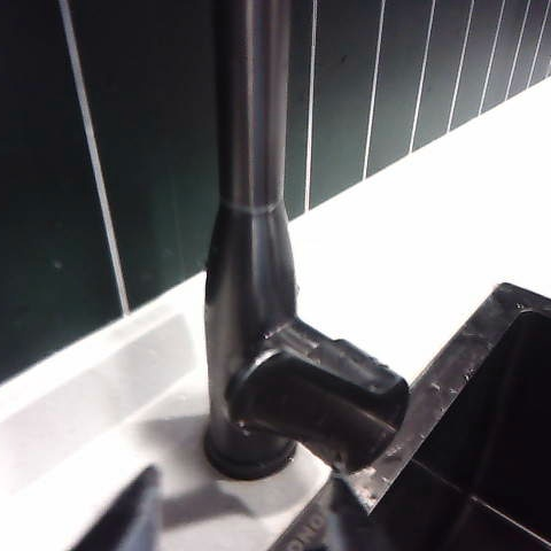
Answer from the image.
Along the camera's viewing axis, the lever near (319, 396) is 6 inches out.
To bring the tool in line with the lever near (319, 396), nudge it right.
